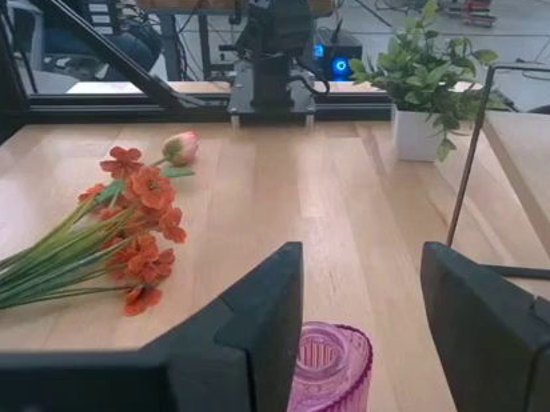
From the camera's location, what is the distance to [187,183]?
0.497 meters

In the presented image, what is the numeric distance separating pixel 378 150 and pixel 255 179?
170 millimetres

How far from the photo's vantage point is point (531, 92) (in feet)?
9.982

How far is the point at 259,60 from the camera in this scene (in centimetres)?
59.9

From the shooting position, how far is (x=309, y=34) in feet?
1.913

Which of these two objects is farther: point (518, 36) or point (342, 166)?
point (518, 36)

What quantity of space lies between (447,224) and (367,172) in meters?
0.124

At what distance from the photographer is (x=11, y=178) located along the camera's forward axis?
1.698 ft

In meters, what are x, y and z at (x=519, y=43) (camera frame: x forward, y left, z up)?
(3.431, -2.104, 1.401)

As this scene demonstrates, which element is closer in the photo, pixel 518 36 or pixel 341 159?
pixel 341 159

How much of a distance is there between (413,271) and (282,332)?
31.3 cm

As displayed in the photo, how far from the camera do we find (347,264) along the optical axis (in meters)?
0.376

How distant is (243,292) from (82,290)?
0.322 m

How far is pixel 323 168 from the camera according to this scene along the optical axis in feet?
1.699

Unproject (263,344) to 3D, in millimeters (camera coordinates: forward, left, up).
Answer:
(67, 1, -21)

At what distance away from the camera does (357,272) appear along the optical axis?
0.367 metres

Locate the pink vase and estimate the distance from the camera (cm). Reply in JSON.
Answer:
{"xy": [330, 379], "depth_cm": 20.5}

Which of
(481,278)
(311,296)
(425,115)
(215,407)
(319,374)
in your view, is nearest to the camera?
(215,407)
